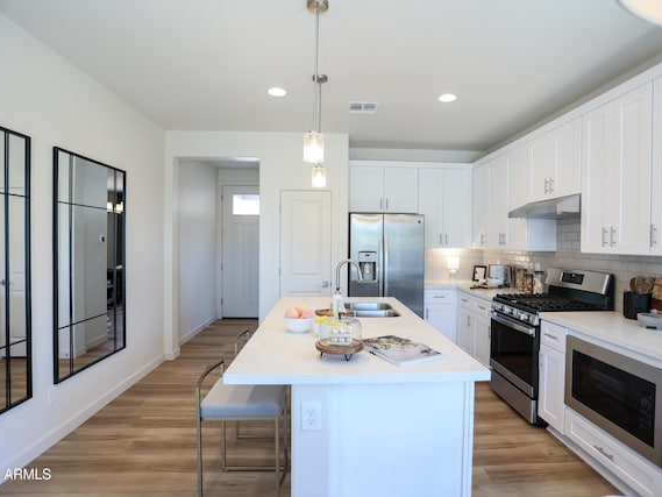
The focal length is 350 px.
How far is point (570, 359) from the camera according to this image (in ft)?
7.31

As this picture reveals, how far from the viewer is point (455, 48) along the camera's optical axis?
7.34 ft

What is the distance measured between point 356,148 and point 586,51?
2.81 m

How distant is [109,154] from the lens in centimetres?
306

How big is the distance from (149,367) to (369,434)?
10.3 ft

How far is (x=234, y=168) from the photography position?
20.2 feet

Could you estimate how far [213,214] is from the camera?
19.7ft

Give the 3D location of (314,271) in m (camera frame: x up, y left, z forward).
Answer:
(-0.28, 0.19, 4.12)

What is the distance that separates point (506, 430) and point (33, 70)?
13.5 ft

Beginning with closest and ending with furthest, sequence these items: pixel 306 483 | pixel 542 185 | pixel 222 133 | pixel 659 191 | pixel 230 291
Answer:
pixel 306 483 < pixel 659 191 < pixel 542 185 < pixel 222 133 < pixel 230 291

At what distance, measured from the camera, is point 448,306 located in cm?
419

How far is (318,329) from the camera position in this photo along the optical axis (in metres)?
2.04

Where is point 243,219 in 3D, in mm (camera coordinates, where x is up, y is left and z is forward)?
(519, 1552, 6234)

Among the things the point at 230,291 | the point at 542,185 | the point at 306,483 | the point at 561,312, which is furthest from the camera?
the point at 230,291

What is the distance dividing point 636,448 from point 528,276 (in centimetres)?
211

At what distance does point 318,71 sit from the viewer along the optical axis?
102 inches

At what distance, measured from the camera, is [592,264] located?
2.87m

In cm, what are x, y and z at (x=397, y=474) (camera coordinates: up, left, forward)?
(-100, -29, 152)

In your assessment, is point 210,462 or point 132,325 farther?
point 132,325

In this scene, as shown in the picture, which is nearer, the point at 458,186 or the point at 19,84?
the point at 19,84

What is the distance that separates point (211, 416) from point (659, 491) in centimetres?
222

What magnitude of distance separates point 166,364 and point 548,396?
3.78 meters

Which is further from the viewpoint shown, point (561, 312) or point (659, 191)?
point (561, 312)
